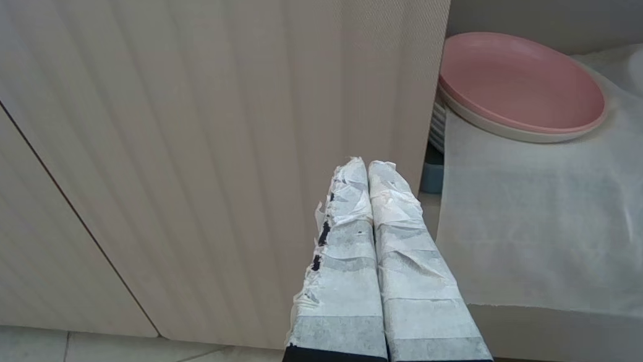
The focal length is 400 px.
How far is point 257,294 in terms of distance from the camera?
58.7 centimetres

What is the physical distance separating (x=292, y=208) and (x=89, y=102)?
221mm

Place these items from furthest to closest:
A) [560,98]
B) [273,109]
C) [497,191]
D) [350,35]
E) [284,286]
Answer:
[284,286], [560,98], [497,191], [273,109], [350,35]

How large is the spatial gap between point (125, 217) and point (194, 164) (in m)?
0.148

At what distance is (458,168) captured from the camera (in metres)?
0.429

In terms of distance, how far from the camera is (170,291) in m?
0.611

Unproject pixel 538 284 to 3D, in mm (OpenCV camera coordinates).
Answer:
(280, 134, 502)

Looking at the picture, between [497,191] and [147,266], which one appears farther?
[147,266]

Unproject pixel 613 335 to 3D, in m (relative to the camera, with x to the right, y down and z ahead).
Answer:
(0.460, 0.243, 0.603)

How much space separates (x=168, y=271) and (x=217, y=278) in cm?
7.2

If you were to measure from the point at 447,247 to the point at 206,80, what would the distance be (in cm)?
32.9

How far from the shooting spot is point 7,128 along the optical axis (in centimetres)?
42.0

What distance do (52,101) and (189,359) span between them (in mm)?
564

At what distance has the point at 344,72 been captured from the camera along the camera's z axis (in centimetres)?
32.9

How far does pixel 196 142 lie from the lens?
1.307 feet

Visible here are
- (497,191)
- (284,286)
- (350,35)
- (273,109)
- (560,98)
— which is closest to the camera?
(350,35)

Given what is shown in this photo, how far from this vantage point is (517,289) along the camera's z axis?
514mm

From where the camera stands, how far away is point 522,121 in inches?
17.64

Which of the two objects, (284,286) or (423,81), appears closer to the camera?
(423,81)

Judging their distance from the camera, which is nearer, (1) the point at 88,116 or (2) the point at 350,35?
(2) the point at 350,35

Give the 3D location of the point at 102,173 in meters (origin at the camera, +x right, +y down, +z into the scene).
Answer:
(-0.240, -0.008, 0.448)

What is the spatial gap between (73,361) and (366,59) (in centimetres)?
83.6

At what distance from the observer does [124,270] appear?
58.5cm
